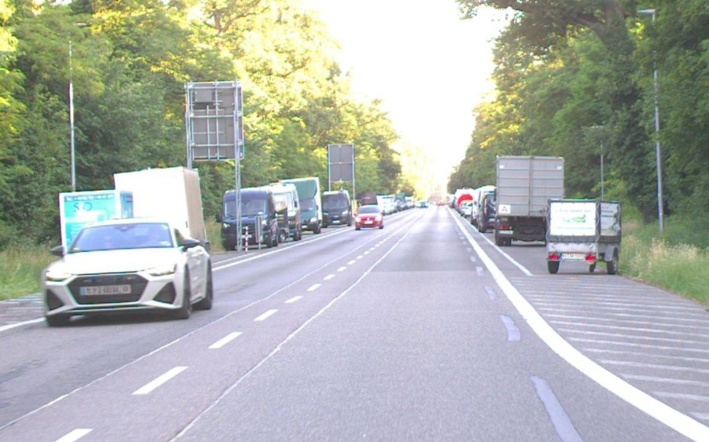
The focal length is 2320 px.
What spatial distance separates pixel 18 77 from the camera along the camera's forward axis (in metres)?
68.9

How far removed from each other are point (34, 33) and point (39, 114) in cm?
611

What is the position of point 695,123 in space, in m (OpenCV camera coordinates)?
(11.34, -3.21, 76.60)

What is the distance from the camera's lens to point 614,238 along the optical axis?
49.7 meters

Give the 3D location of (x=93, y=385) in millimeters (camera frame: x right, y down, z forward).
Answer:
(-2254, 1418, 20113)

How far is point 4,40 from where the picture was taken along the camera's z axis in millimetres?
67436

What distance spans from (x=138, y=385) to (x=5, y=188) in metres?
51.0

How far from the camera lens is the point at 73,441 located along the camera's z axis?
14986 mm

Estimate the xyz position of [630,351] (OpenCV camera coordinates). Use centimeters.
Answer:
(286, 135, 2385)

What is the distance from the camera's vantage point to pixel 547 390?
1872cm

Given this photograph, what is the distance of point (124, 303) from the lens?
32190mm

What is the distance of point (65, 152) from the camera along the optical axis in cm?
7774

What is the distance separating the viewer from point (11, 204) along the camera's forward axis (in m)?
77.9

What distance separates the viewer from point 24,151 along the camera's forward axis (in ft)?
223
